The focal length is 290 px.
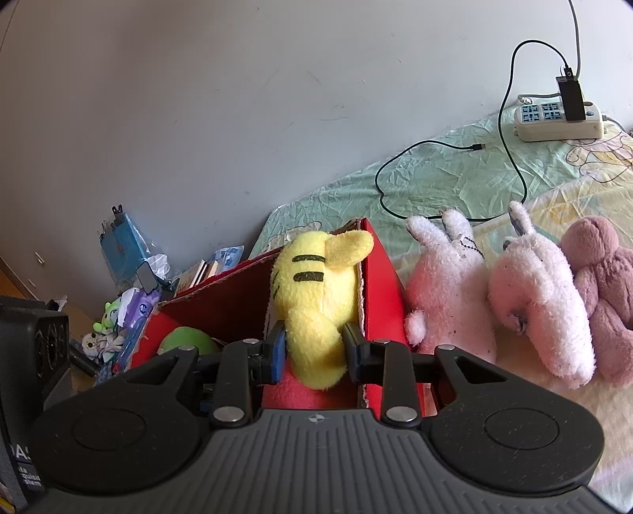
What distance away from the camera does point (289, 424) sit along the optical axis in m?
0.05

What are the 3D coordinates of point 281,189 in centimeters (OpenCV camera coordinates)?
(-8.5, -15.8, 68.3)

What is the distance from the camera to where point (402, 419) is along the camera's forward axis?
0.05 metres

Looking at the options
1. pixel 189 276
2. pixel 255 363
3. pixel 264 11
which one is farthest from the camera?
pixel 189 276

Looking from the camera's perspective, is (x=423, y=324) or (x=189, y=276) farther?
(x=189, y=276)

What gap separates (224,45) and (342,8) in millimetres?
243

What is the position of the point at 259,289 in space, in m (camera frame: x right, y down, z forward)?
(-0.058, 0.032, 0.287)

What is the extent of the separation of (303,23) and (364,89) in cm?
18.0

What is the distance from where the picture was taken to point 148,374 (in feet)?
0.23

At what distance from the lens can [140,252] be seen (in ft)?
2.56

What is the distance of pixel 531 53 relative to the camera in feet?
1.20

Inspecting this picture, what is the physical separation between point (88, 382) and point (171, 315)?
2.778 ft

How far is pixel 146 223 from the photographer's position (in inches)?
31.98

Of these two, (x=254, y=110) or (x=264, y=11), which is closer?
(x=264, y=11)

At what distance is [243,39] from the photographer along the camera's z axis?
45.4 centimetres

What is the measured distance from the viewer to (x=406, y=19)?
39.3 cm

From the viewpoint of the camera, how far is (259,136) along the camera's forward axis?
600mm

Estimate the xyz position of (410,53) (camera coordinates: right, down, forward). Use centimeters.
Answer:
(17.3, -38.1, 43.9)

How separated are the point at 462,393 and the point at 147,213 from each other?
3.034ft

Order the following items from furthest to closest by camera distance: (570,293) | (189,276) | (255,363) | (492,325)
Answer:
(189,276) > (492,325) > (570,293) > (255,363)

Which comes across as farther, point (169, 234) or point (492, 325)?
point (169, 234)

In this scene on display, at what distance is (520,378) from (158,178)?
2.753 ft

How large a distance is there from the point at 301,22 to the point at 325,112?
19.6 cm
